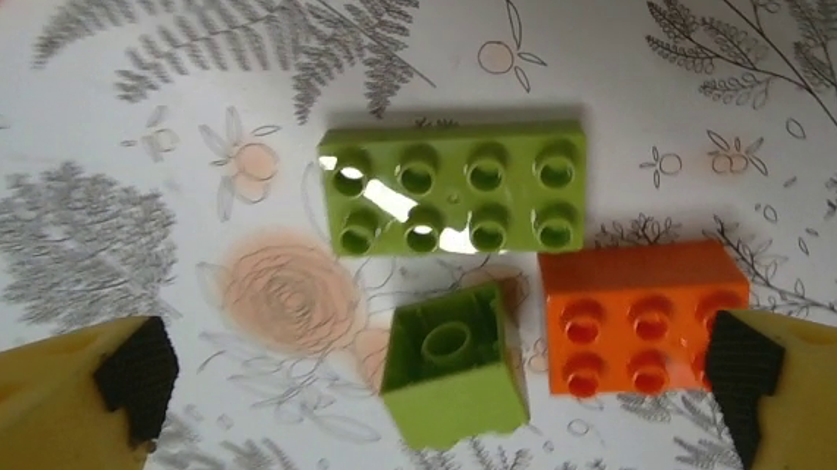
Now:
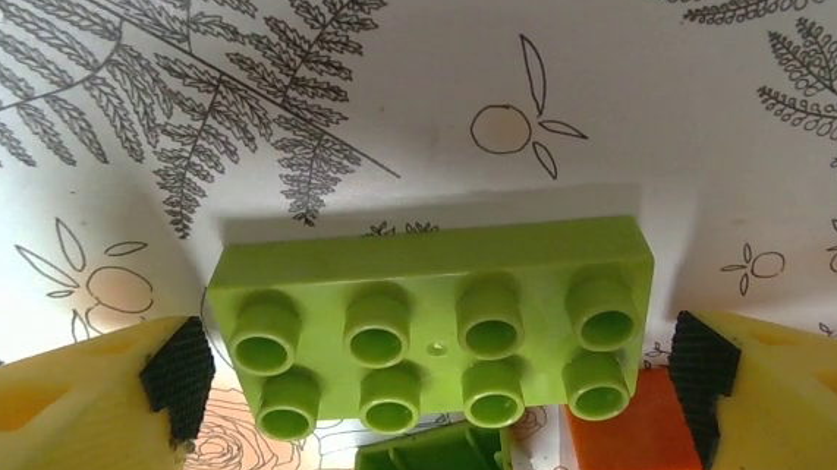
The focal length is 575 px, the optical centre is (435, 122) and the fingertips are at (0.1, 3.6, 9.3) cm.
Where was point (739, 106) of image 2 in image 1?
[635, 47]
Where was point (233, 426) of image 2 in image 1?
[311, 281]
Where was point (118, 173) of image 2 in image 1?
[272, 77]
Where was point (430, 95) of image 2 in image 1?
[455, 34]
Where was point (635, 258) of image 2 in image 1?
[578, 136]
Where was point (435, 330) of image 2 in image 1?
[452, 183]
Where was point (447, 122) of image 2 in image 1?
[464, 51]
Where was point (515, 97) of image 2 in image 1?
[503, 37]
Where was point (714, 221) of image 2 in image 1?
[630, 128]
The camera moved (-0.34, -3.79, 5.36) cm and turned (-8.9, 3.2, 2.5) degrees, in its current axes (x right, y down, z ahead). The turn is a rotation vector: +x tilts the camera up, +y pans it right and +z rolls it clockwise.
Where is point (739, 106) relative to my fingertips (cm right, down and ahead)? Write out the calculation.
Same point in image 1: (635, 47)
Lens distortion: small
Corrected for the turn = (635, 47) rotated by (8.9, -3.2, -2.5) degrees = (600, -53)
Parallax in y = -53 - 106 = -159 px
Pixels from centre = -53 - 122 = -175 px
Depth = (focal length * move down - pixels from centre * move ahead) / parallax = (575 * (-3.79) - (-175) * 5.36) / (-159) = (-2179.25 - (-938)) / (-159) = -1241.25 / (-159) = 7.8 cm
Right of the camera = (x - centre x) * depth / focal length = (739 - 435) * 7.8 / 575 = 4.1 cm
Down from the camera = (y - centre y) * depth / focal length = (106 - 122) * 7.8 / 575 = -0.2 cm
From the fingertips = (right, down, depth) - fingertips = (4.1, -0.2, 7.8) - (0.1, 3.6, 9.3) = (4.0, -3.8, -1.5) cm
Would the fingertips close on that exact spot? no
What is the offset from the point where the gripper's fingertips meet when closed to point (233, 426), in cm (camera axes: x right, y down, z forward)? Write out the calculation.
Same point in image 1: (311, 281)
Lens distortion: small
Corrected for the turn = (311, 281) rotated by (8.9, -3.2, -2.5) degrees = (286, 195)
Parallax in y = 195 - 426 = -231 px
Pixels from centre = 195 - 122 = 73 px
Depth = (focal length * move down - pixels from centre * move ahead) / parallax = (575 * (-3.79) - 73 * 5.36) / (-231) = (-2179.25 - 391.28) / (-231) = -2570.53 / (-231) = 11.1 cm
Right of the camera = (x - centre x) * depth / focal length = (233 - 435) * 11.1 / 575 = -3.9 cm
Down from the camera = (y - centre y) * depth / focal length = (426 - 122) * 11.1 / 575 = 5.9 cm
From the fingertips = (right, down, depth) - fingertips = (-3.9, 5.9, 11.1) - (0.1, 3.6, 9.3) = (-4.0, 2.3, 1.8) cm
Would the fingertips close on that exact spot? no
